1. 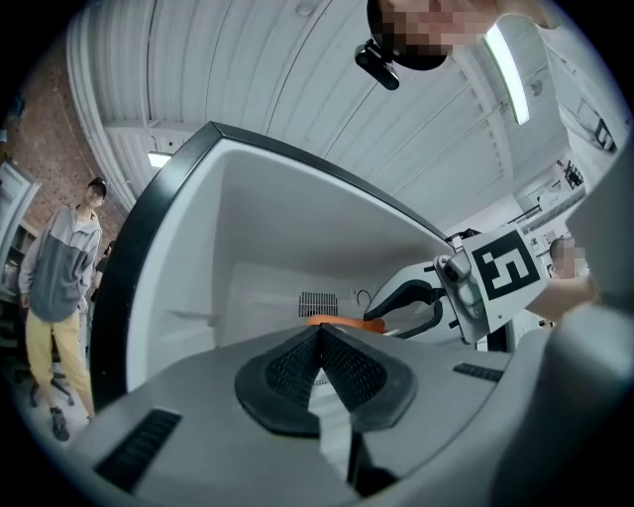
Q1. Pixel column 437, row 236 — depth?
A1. Looks like 0.7 ft.

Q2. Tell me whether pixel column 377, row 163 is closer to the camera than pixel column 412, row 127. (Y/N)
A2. N

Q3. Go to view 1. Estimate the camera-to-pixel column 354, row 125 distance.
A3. Roughly 4.2 ft.

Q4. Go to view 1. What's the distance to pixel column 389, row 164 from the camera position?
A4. That's 5.6 ft.

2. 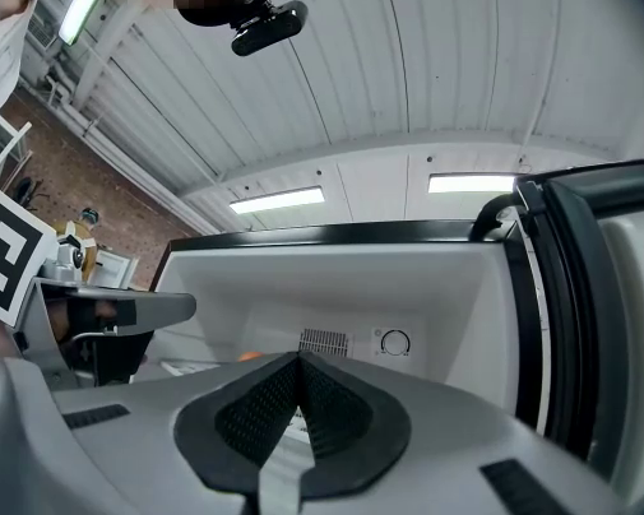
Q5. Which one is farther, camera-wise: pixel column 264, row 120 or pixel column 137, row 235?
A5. The farther one is pixel column 137, row 235.

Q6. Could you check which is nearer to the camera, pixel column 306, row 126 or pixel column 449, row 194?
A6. Pixel column 306, row 126 is closer to the camera.

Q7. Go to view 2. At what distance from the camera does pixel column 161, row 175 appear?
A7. It's 7.0 ft away.

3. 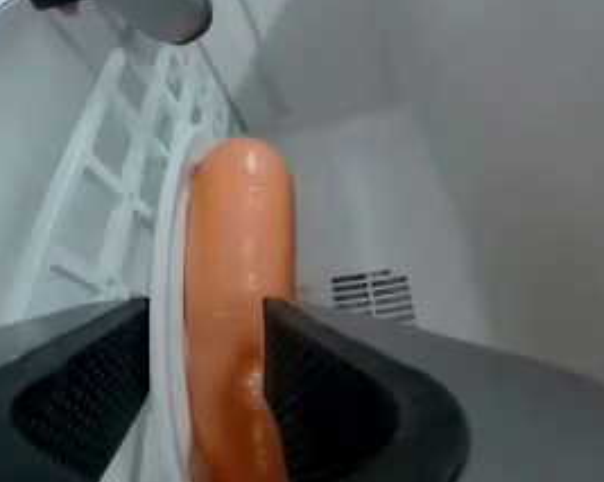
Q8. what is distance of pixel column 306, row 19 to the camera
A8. Maybe 0.6 ft.

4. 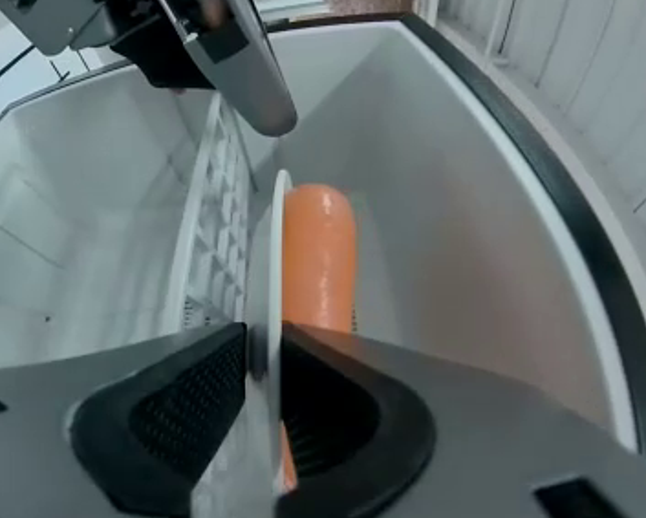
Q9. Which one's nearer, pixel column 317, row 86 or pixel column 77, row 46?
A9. It looks like pixel column 77, row 46 is nearer.

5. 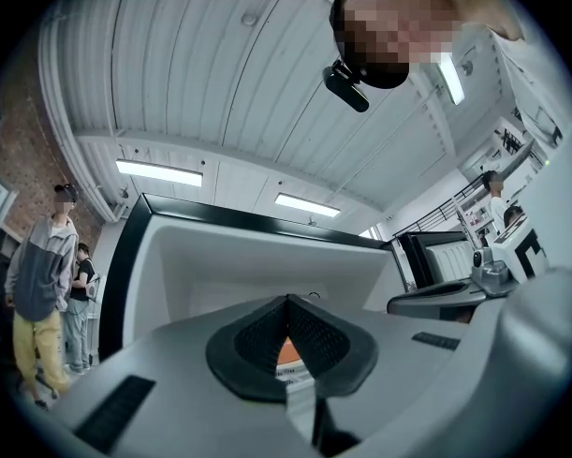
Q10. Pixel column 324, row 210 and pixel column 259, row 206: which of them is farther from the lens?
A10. Pixel column 259, row 206, I'd say.

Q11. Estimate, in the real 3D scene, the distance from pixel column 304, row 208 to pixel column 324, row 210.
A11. ~1.2 ft

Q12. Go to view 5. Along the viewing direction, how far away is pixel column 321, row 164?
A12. Estimated at 6.3 ft.

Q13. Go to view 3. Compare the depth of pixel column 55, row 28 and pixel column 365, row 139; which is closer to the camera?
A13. pixel column 55, row 28

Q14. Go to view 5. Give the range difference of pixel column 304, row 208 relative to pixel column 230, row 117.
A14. By about 3.1 ft.

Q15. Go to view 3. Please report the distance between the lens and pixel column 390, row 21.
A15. Its depth is about 0.6 ft.

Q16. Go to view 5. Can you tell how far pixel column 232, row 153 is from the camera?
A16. It's 5.0 ft away.

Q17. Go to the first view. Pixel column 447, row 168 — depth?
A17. The depth is 5.2 ft.

